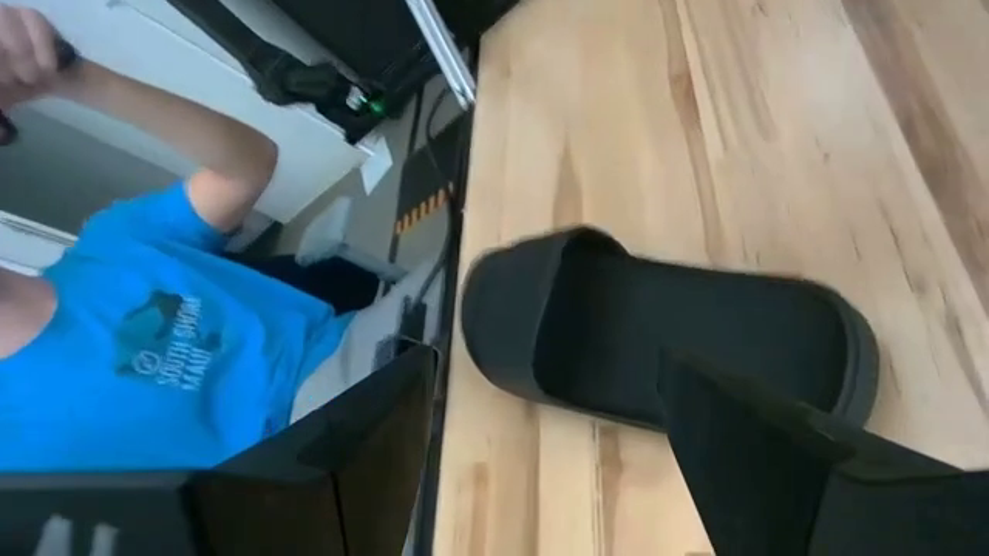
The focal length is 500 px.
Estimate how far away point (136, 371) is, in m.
0.78
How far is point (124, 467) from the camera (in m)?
0.74
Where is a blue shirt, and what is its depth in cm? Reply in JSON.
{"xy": [159, 372], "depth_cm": 79.2}
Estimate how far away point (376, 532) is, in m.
0.07
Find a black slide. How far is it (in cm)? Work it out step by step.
Pixel: (575, 309)
Opposite edges: (464, 291), (874, 389)
Apparent size = √((874 − 464)² + (389 − 291)²) = 422 px
Actual size ≈ 23.2 cm
Distance = focal length × actual size ÷ apparent size = 500 × 23.2 ÷ 422 = 27.5 cm
